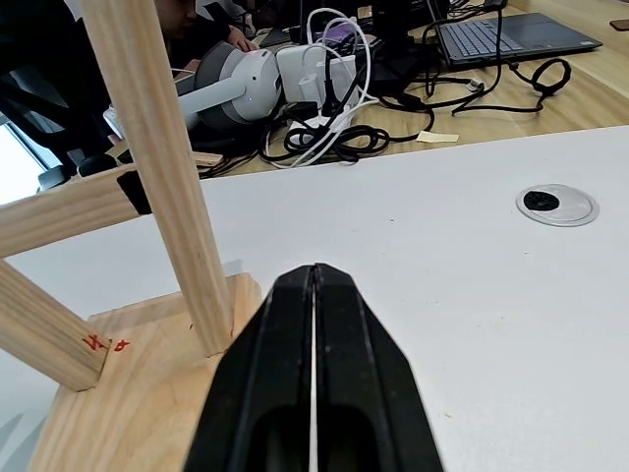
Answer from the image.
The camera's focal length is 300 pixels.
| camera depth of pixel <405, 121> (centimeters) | 46 |
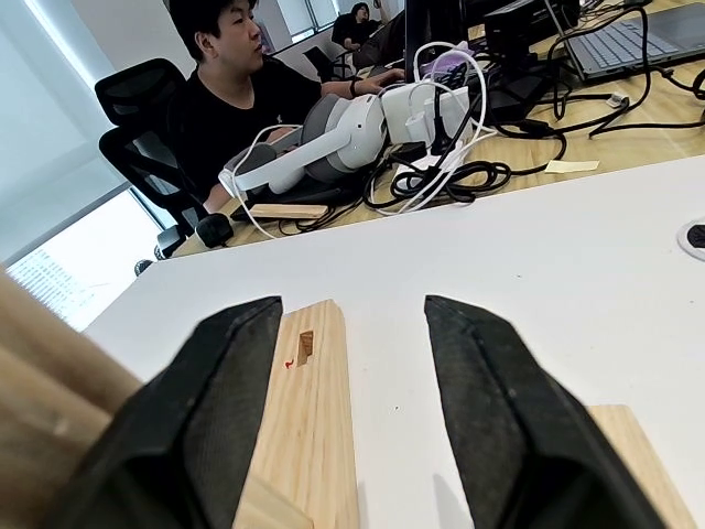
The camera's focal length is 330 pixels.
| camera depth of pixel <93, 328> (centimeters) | 51 |
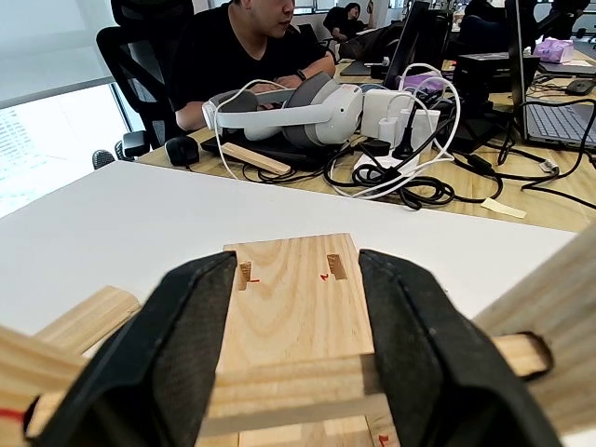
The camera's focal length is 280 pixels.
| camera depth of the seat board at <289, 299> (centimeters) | 18 |
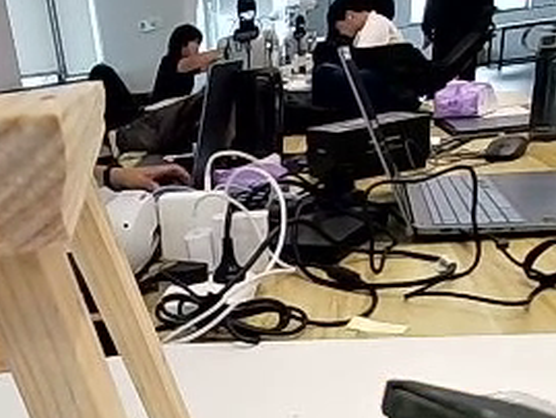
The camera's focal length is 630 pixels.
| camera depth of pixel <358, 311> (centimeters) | 64 |
